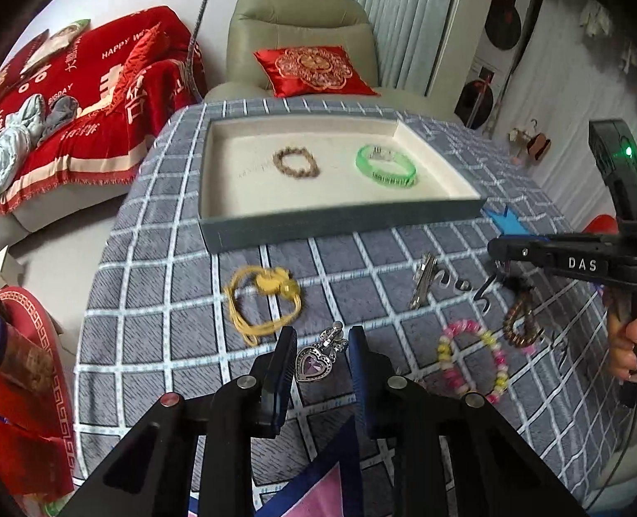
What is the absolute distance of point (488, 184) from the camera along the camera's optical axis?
13.42 inches

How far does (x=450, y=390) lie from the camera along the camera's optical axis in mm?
138

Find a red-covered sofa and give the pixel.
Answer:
[106, 137]

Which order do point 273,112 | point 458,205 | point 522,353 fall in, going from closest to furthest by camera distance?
point 522,353 → point 458,205 → point 273,112

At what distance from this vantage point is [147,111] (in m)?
0.595

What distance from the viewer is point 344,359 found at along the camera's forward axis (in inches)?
5.82

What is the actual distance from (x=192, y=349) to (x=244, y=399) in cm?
9.4

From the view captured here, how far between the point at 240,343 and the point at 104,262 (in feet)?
0.471

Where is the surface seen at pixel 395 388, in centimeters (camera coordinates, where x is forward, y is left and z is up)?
(7.0, -2.4, -4.1)

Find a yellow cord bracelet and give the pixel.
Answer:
[260, 304]

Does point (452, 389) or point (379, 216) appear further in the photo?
point (379, 216)

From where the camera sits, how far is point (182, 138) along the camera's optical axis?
299 mm

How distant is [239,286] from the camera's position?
0.172 meters

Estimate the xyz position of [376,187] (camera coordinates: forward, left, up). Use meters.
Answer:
(0.262, -0.062, 0.076)

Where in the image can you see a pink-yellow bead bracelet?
[471,362]

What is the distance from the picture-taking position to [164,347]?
0.137 m

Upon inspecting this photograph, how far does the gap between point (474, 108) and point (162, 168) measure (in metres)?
1.824

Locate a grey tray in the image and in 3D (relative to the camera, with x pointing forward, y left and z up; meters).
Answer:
[345, 228], at (0.210, -0.022, 0.025)

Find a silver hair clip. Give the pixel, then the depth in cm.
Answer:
(421,280), 19.0 cm

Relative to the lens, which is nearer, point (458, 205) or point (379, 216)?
point (379, 216)

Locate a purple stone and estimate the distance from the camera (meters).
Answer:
(313, 363), 0.129 meters

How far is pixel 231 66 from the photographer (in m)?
0.872

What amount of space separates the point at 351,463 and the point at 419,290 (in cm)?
13.2
